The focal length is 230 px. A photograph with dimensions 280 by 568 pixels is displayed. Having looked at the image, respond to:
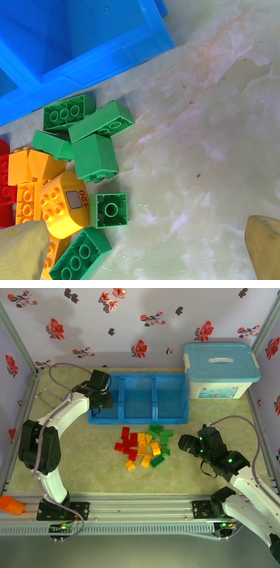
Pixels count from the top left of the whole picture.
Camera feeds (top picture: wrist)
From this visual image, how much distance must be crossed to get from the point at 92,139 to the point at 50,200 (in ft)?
0.247

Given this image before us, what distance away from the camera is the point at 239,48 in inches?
8.43

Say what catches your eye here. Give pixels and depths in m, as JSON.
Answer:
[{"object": "green bricks", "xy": [97, 158], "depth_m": 0.223}]

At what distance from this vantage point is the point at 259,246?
3.24 inches

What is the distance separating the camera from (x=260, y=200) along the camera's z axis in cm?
18.4

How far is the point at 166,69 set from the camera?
244mm

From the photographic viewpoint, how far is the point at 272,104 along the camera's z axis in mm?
193

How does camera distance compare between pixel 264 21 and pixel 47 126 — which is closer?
pixel 264 21

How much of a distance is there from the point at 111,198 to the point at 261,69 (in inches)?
7.31

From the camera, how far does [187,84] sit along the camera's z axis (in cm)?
23.1

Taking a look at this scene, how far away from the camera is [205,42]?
23.0cm

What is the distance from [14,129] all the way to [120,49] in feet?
0.725

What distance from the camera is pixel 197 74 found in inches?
8.97

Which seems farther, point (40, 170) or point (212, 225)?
point (40, 170)

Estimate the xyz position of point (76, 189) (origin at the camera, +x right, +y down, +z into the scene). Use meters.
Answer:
(-0.068, 0.053, 0.246)

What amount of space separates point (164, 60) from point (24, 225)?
213 millimetres

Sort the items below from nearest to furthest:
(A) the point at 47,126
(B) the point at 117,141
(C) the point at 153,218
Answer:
(C) the point at 153,218 < (B) the point at 117,141 < (A) the point at 47,126

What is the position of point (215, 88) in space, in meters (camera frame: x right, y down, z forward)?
(0.073, -0.049, 0.217)
